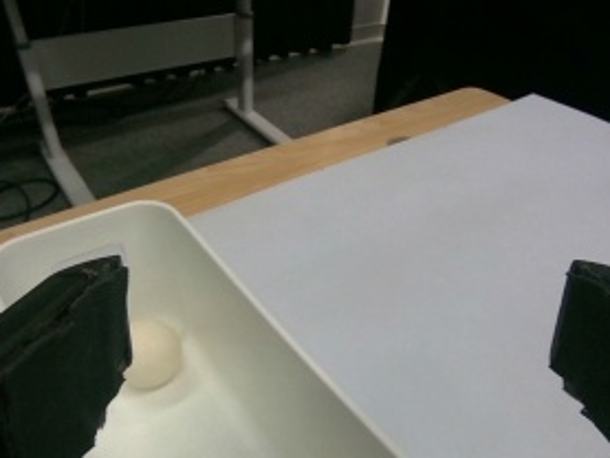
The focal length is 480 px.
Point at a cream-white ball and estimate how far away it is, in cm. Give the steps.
Location: (153, 368)
Opposite edges: (153, 320), (153, 388)
Size in the image = 388 - 320 = 68 px
Actual size ≈ 4.1 cm
Distance from the camera = focal length × actual size / size in the image = 480 × 4.1 / 68 = 28.9 cm
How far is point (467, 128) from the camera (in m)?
0.59
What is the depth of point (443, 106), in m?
0.69
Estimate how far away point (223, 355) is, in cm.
27.2
